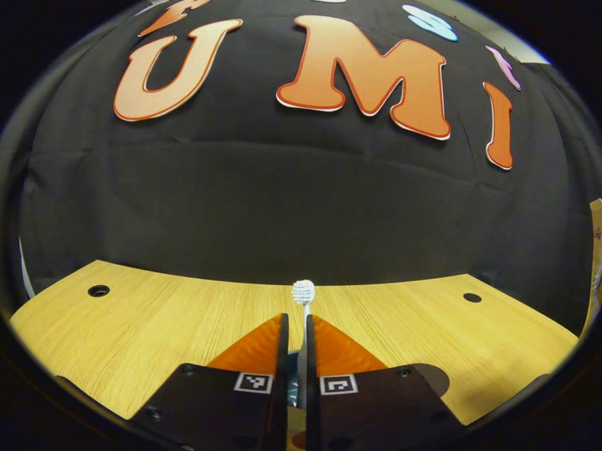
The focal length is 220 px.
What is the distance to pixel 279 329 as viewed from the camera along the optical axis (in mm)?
117

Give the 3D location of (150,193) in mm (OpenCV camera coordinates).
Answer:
(-316, -76, 364)

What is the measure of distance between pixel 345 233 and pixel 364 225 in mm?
44

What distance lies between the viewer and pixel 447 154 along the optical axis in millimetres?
384

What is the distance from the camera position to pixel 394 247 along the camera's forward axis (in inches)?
18.01

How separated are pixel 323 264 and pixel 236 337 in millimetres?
252

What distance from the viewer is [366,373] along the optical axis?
6.5 centimetres

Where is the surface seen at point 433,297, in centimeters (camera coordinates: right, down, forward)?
(32.1, 19.9, 41.6)

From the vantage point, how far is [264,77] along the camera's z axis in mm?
298

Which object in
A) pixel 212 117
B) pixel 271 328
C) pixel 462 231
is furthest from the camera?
pixel 462 231

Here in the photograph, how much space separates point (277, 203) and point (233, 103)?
233mm

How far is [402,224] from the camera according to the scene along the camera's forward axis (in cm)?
43.7

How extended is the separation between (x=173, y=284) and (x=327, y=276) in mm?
356

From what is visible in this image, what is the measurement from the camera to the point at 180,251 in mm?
420

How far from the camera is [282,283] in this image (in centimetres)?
47.0

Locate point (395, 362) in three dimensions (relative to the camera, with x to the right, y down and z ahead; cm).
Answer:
(14.0, 23.2, 23.2)

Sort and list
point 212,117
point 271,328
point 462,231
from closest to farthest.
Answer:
point 271,328
point 212,117
point 462,231

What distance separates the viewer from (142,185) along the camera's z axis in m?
0.35

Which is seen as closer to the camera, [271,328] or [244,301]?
[271,328]

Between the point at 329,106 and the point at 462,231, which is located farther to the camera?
the point at 462,231

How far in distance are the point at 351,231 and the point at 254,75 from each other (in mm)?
406

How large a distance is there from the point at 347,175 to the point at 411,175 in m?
0.15
